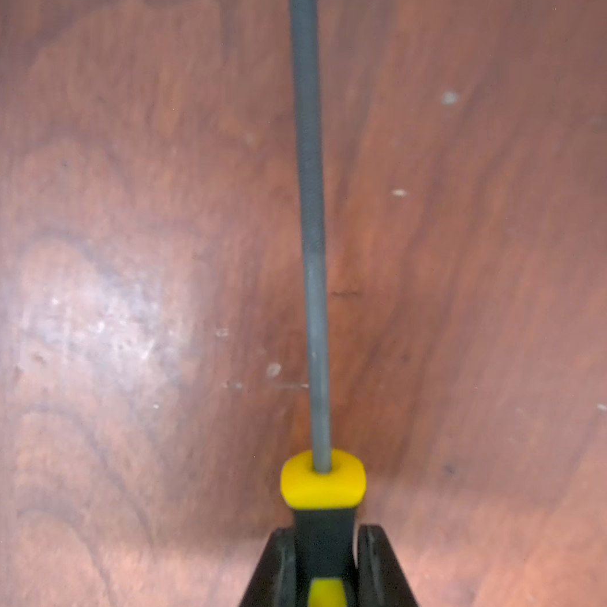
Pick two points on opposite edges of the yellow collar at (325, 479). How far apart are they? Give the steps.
Real size ≈ 1.9 cm
Opposite edges: (280, 482), (366, 478)
Size in the image = sqrt((366 - 280)^2 + (482 - 478)^2) = 86 px
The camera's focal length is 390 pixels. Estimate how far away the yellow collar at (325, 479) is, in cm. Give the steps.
Distance from the camera = focal length * real size / size in the image = 390 * 1.9 / 86 = 8.6 cm
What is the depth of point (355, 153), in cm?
7.6
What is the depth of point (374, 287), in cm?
8.5
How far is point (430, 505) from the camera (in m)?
0.106
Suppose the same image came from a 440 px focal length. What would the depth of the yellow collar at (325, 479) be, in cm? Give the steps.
Distance from the camera = focal length * real size / size in the image = 440 * 1.9 / 86 = 9.7 cm
